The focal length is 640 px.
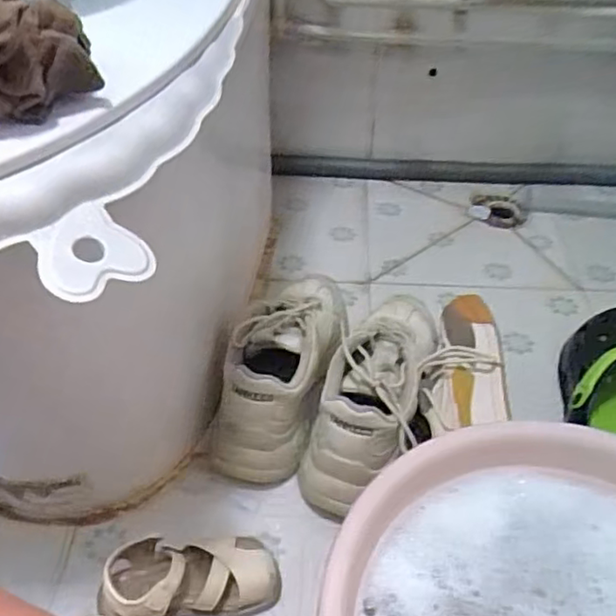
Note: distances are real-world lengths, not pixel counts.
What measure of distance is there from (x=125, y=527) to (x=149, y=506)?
0.031 metres

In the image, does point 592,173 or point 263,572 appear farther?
point 592,173

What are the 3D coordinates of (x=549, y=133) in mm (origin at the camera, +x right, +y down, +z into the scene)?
(395, -286, 1065)

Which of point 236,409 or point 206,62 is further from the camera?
point 236,409

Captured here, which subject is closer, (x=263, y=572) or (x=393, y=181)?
(x=263, y=572)

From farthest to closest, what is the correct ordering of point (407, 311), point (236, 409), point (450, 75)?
point (450, 75) → point (407, 311) → point (236, 409)

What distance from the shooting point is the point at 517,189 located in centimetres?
108.7

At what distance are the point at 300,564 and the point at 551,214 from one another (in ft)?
2.305

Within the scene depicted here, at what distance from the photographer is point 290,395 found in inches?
25.33

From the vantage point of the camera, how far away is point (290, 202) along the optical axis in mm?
1061

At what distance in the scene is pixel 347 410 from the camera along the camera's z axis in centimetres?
60.0

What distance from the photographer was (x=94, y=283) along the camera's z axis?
1.089 ft

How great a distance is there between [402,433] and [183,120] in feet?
1.202

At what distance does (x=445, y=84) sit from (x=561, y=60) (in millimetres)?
171

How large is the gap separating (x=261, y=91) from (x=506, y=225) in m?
0.448

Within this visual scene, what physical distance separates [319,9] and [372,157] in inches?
10.96

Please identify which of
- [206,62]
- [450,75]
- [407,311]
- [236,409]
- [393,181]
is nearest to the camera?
[206,62]

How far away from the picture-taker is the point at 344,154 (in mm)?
1114

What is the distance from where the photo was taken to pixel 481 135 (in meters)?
1.094

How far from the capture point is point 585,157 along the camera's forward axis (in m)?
1.088

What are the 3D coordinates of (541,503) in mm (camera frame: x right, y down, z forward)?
(195, 164, 540)

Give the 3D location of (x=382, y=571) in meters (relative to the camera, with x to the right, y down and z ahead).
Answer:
(0.057, 0.203, 0.496)

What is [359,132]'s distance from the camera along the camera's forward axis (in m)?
1.088
